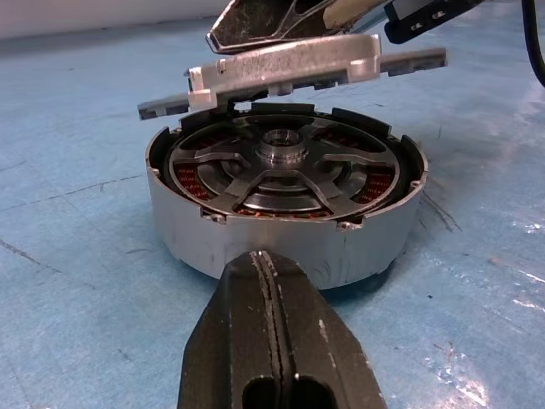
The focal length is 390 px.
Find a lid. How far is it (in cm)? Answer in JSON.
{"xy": [285, 65], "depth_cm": 9.7}
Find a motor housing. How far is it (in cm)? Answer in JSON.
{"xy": [237, 242], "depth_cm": 10.7}
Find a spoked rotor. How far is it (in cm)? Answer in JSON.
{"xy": [292, 171], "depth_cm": 12.6}
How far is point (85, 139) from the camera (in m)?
0.232
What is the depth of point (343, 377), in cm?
6.0
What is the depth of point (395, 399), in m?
0.097
